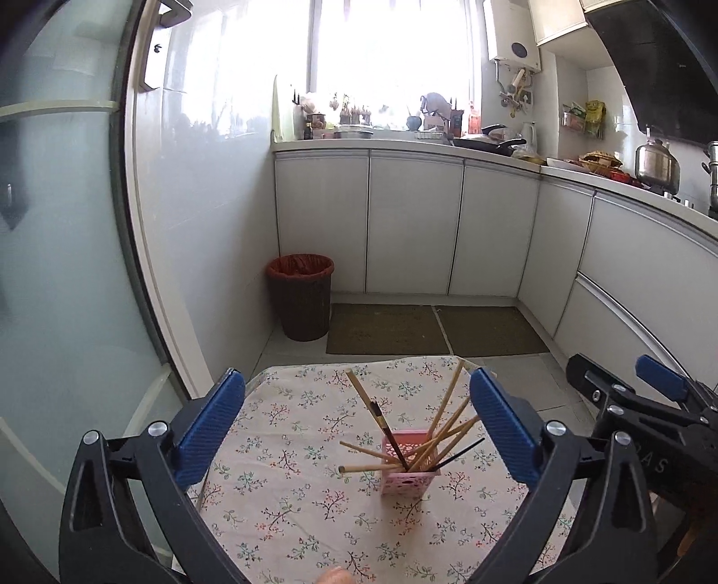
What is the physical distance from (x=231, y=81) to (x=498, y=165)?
3.570ft

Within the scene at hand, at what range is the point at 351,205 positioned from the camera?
113.1 cm

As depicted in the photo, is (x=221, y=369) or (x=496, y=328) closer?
(x=221, y=369)

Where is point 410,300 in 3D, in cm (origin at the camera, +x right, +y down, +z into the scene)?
(25.8, 3.0, 136.7)

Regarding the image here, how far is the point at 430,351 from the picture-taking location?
42.53 inches

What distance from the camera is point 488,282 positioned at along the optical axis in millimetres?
1293

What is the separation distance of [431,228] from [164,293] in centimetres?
107.6

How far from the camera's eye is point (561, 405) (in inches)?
30.00

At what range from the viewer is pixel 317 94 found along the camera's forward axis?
53.26 inches

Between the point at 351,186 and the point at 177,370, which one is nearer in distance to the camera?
the point at 177,370

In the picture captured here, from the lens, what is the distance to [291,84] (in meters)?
1.08

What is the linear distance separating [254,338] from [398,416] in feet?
2.18

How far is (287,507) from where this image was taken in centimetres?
32.4

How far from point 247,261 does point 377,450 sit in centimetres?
73.1

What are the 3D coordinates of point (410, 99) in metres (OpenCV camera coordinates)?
(0.324, -1.227, 1.413)

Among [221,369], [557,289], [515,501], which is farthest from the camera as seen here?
[557,289]

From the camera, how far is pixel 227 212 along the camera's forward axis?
2.347 ft
